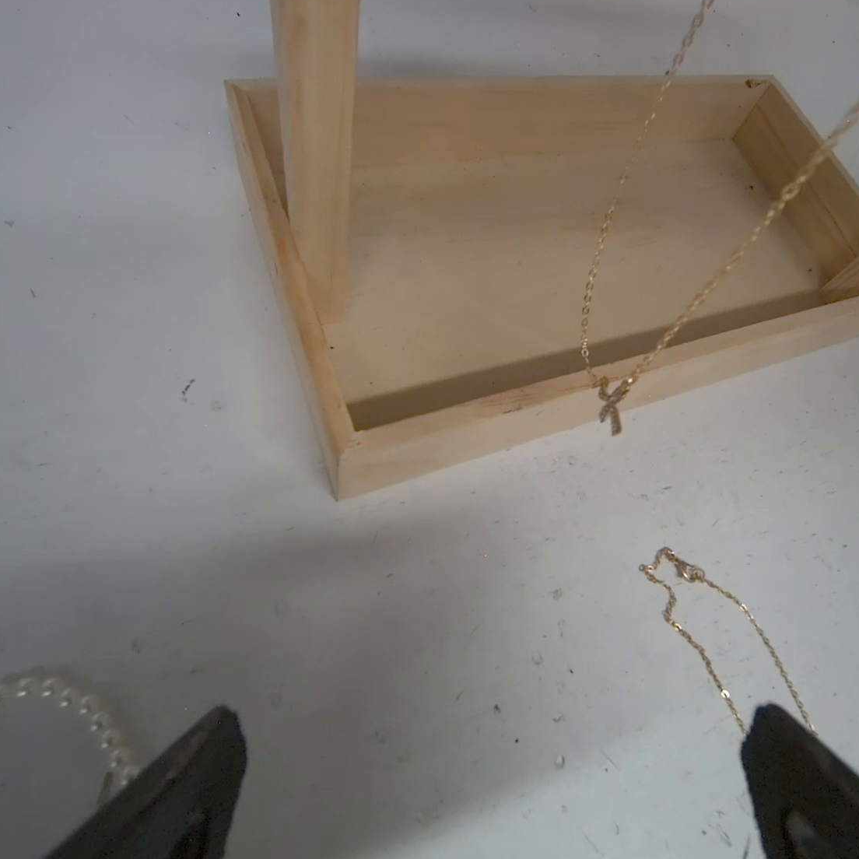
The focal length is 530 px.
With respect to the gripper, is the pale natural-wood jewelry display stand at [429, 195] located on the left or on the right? Left, I think.
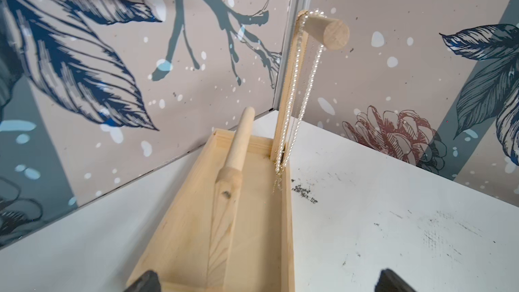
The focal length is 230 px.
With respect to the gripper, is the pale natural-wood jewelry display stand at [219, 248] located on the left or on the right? Left, I think.
